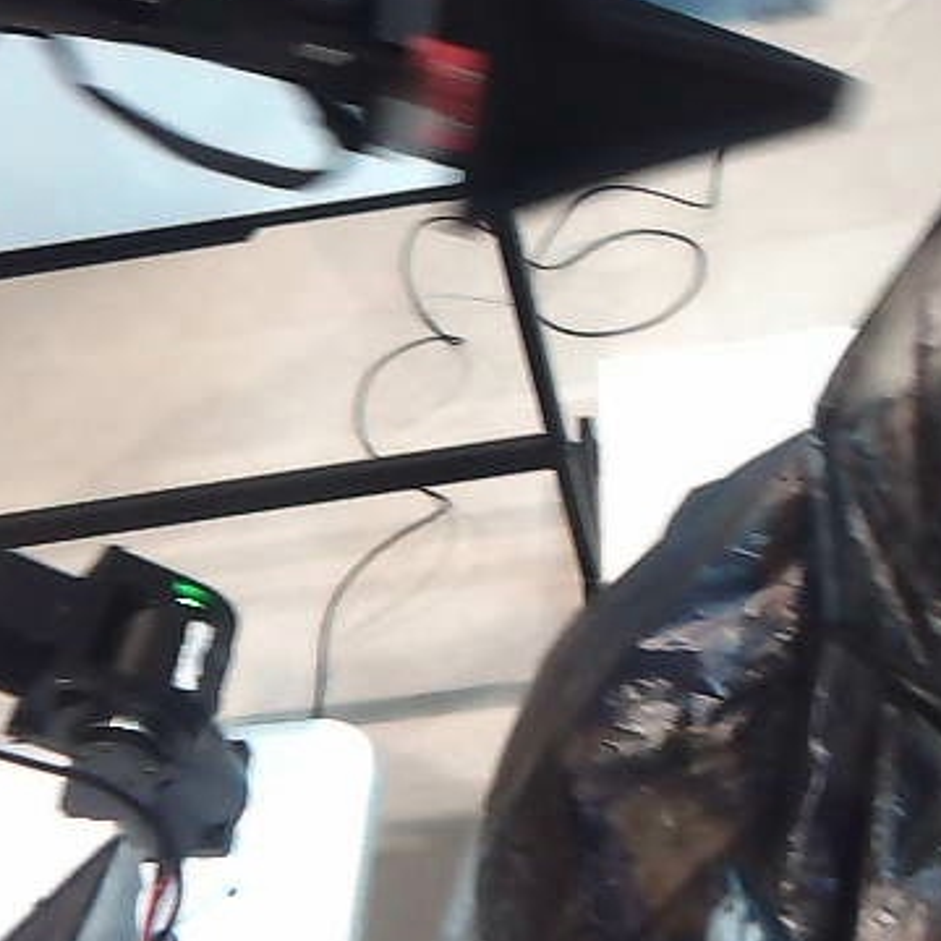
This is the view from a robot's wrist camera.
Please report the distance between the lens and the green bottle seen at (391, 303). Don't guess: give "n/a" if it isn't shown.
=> n/a
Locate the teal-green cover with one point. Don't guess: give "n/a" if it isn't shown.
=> n/a
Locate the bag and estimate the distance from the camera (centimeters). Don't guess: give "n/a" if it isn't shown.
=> (908, 654), 30.4 cm
